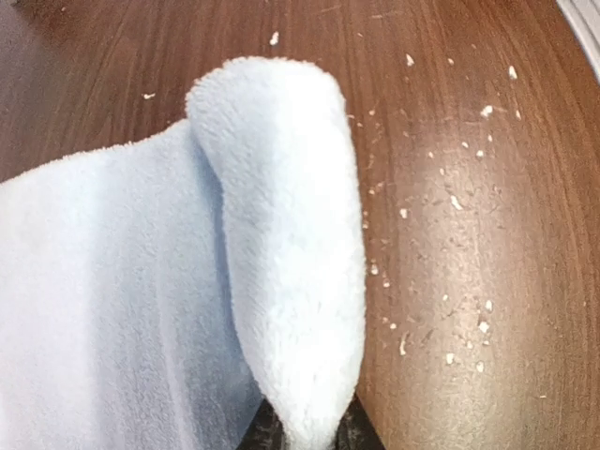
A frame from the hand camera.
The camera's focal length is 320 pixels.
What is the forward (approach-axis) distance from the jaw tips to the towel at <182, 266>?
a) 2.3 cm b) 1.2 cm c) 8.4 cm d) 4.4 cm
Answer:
a)
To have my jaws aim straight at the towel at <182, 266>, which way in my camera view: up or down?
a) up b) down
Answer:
a)
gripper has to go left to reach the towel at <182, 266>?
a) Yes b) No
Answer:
a)
